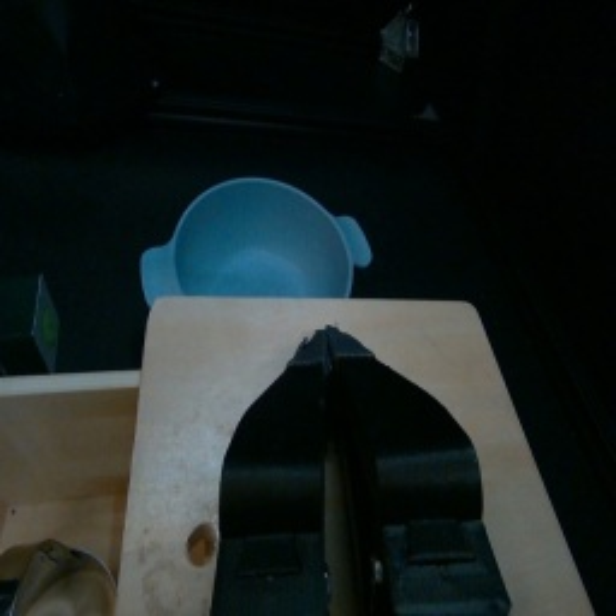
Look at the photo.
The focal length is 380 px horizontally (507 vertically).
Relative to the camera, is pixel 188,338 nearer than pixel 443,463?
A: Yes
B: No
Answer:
B
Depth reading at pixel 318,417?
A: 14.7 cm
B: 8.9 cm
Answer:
B
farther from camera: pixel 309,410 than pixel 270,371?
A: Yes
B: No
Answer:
B
